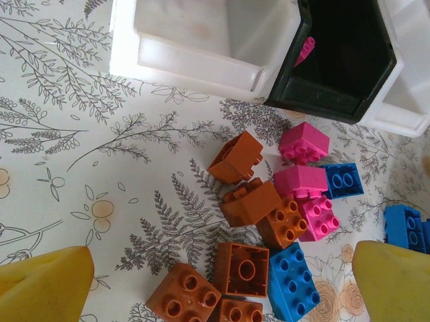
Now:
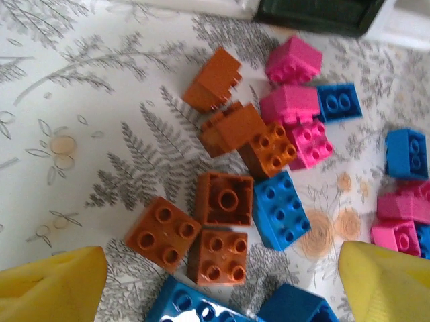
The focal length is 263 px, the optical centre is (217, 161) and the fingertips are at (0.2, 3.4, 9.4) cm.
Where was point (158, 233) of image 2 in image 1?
[184, 301]
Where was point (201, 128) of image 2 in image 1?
[222, 198]
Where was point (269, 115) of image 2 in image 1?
[282, 189]
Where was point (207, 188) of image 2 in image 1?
[230, 258]
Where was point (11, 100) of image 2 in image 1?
[66, 167]
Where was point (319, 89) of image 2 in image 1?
[326, 169]
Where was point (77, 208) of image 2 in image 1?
[108, 270]
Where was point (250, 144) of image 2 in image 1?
[267, 217]
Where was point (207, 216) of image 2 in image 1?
[228, 285]
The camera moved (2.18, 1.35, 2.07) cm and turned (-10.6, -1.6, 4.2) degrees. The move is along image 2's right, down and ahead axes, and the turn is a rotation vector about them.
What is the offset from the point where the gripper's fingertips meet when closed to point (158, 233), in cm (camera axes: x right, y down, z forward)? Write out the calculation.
Match in image 1: (184, 301)
Lens distortion: small
Without the rotation = (184, 301) rotated by (10.6, 1.6, -4.2) degrees = (201, 245)
Disparity in x = 201 − 158 = 43 px
Pixels from centre = 201 − 217 = -16 px
Depth = (focal length × move right − pixels from centre × move ahead) / disparity = (263 × 2.18 − (-16) × 2.07) / 43 = (573.34 − (-33.12)) / 43 = 606.46 / 43 = 14.1 cm
Right of the camera = (x − centre x) × depth / focal length = (158 − 217) × 14.1 / 263 = -3.2 cm
Down from the camera = (y − centre y) × depth / focal length = (233 − 161) × 14.1 / 263 = 3.9 cm
From the fingertips = (right, down, depth) − fingertips = (-3.2, 3.9, 14.1) − (0.2, 3.4, 9.4) = (-3.4, 0.5, 4.7) cm
Between the fingers? no
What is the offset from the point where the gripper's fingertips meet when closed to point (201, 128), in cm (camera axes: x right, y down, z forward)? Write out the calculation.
Match in image 1: (222, 198)
Lens distortion: small
Without the rotation = (222, 198) rotated by (10.6, 1.6, -4.2) degrees = (230, 148)
Disparity in x = 230 − 201 = 29 px
Pixels from centre = 230 − 217 = 13 px
Depth = (focal length × move right − pixels from centre × move ahead) / disparity = (263 × 2.18 − 13 × 2.07) / 29 = (573.34 − 26.91) / 29 = 546.43 / 29 = 18.8 cm
Right of the camera = (x − centre x) × depth / focal length = (201 − 217) × 18.8 / 263 = -1.1 cm
Down from the camera = (y − centre y) × depth / focal length = (128 − 161) × 18.8 / 263 = -2.4 cm
From the fingertips = (right, down, depth) − fingertips = (-1.1, -2.4, 18.8) − (0.2, 3.4, 9.4) = (-1.3, -5.8, 9.4) cm
Between the fingers? no
